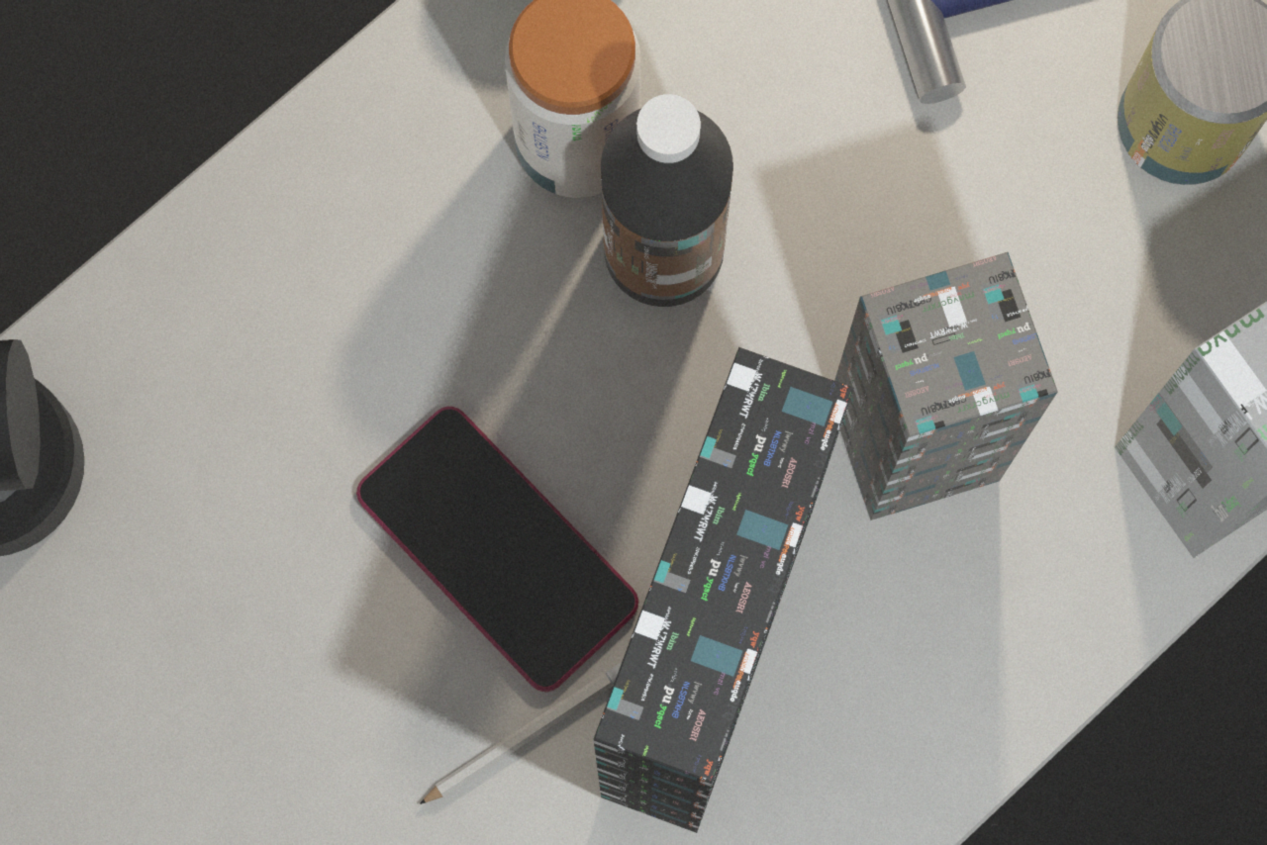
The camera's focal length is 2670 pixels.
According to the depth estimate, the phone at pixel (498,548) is 5 ft from the camera.
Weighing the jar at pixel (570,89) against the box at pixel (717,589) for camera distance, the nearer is the box.
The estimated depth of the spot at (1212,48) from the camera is 5 ft.
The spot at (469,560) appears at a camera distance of 5 ft.
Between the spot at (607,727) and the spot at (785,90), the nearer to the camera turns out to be the spot at (607,727).
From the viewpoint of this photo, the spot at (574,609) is 5 ft away.
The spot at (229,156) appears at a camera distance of 5 ft.
